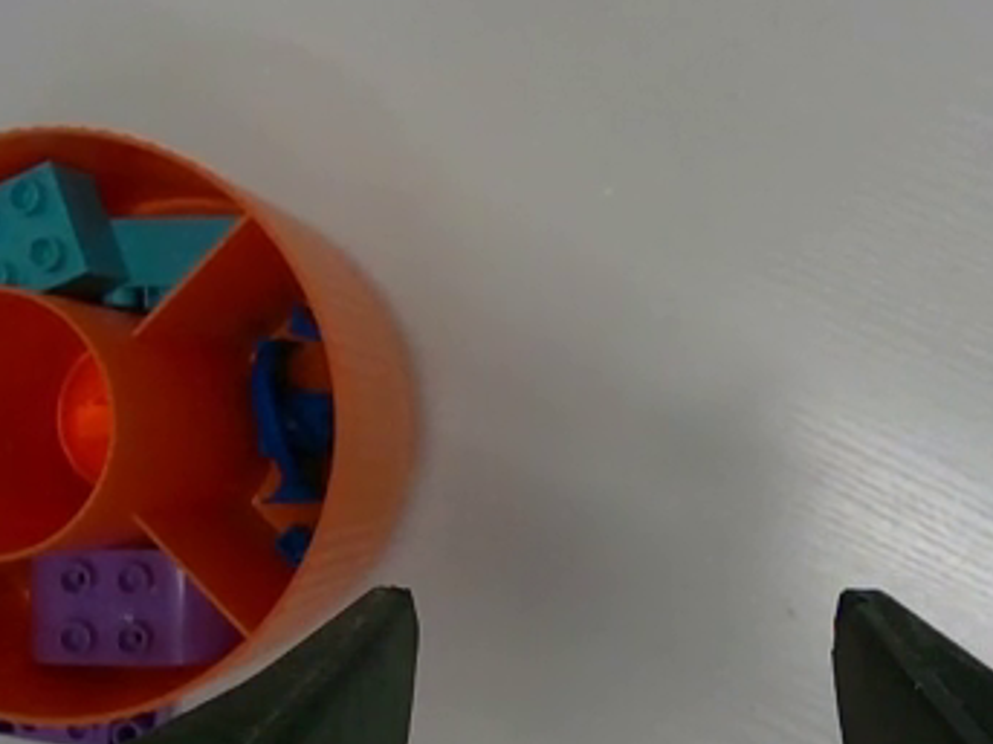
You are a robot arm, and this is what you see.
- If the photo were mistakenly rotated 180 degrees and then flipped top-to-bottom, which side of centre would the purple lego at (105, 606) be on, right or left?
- Right.
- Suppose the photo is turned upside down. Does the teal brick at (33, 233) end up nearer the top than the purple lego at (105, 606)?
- No.
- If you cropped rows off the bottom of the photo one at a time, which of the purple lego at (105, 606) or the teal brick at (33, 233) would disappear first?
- The purple lego.
